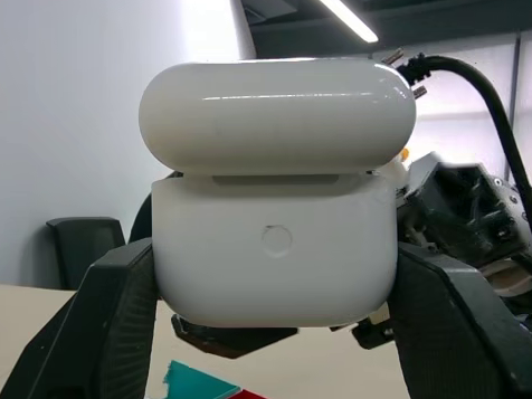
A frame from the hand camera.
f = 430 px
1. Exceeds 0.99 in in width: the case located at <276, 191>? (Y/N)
Y
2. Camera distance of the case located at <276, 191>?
The camera is 0.086 m from the case located at <276, 191>.
